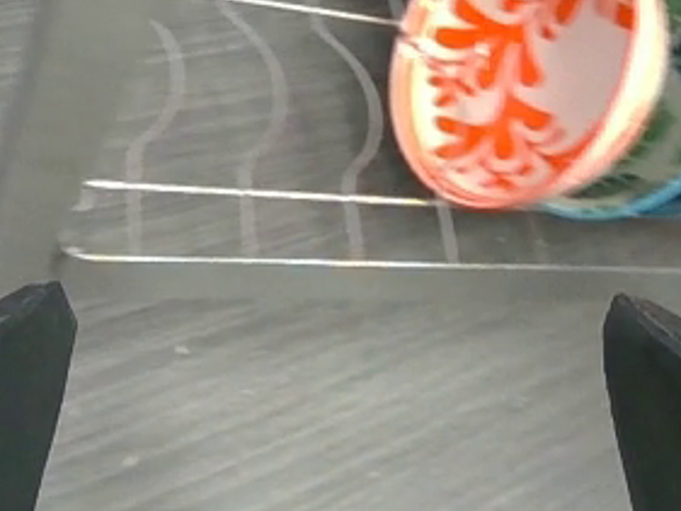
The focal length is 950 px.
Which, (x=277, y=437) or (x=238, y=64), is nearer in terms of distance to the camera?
(x=277, y=437)

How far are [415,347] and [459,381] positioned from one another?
0.071ft

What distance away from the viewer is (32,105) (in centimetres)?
19.3

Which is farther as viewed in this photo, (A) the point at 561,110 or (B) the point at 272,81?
(B) the point at 272,81

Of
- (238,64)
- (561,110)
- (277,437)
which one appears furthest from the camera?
(238,64)

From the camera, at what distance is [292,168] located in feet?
1.256

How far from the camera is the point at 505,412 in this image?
0.376 meters

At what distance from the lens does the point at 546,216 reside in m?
0.426

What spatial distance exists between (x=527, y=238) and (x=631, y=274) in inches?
1.84

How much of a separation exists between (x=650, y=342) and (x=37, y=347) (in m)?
0.085

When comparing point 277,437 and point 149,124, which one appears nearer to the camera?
point 277,437

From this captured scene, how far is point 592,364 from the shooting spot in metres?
0.403

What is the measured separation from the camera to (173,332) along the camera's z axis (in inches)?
13.18

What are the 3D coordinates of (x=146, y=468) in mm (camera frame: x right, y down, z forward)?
(-63, 69, 313)

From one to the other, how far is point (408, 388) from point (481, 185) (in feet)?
0.268

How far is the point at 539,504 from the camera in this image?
0.365 m

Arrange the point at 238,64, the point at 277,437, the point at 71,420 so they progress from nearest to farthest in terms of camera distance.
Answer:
the point at 71,420 < the point at 277,437 < the point at 238,64

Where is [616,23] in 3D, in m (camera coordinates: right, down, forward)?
(0.099, -0.084, 0.336)

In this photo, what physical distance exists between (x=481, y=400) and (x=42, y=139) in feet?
0.730

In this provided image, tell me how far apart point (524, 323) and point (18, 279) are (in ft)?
0.702

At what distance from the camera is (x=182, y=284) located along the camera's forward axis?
0.326m

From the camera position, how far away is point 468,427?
0.367 m

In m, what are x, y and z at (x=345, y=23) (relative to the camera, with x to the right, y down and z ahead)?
(0.002, -0.106, 0.426)
